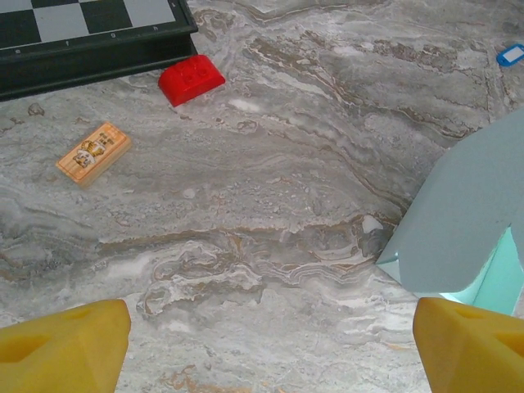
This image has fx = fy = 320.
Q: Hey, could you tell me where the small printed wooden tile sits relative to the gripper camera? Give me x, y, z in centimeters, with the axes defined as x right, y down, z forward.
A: [-14.4, -4.7, 28.8]
